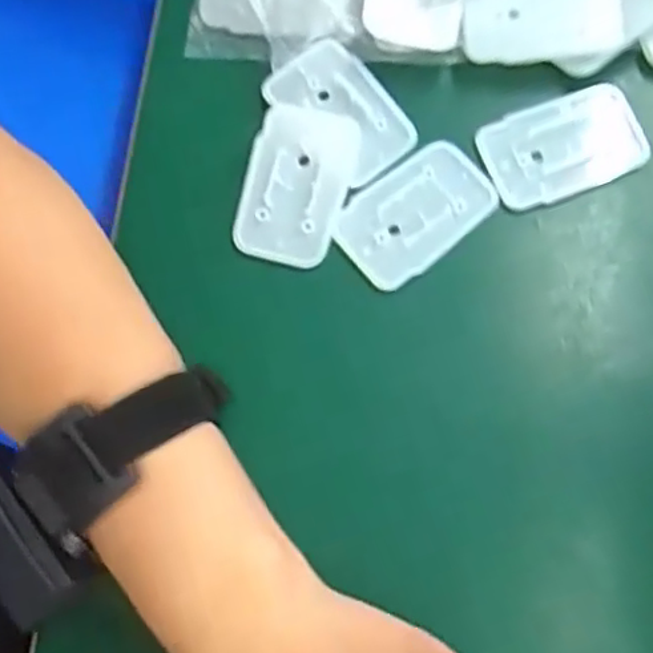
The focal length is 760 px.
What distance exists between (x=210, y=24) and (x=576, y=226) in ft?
0.65

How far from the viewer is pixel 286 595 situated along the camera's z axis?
9.94 inches

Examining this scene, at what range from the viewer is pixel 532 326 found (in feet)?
1.04

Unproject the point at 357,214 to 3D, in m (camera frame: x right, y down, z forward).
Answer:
(0.013, -0.049, 0.334)

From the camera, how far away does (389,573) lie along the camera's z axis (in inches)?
12.64

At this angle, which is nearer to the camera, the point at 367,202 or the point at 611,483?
the point at 611,483

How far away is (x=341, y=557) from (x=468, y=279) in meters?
0.13

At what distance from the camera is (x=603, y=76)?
1.121ft

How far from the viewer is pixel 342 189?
33.4cm

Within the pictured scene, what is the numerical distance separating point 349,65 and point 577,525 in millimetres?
222

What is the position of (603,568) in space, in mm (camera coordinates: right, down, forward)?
(109, 95, 298)

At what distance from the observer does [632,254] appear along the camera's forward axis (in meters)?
0.32

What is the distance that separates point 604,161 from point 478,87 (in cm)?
6.5

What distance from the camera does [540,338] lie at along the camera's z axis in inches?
12.41

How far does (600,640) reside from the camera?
0.29 meters

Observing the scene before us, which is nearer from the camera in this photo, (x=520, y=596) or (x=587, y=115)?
(x=520, y=596)

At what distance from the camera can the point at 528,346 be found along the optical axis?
0.32 meters

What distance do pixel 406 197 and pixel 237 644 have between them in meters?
0.19

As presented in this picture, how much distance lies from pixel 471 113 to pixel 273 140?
0.09 meters

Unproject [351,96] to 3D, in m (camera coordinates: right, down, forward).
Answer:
(0.011, -0.103, 0.343)
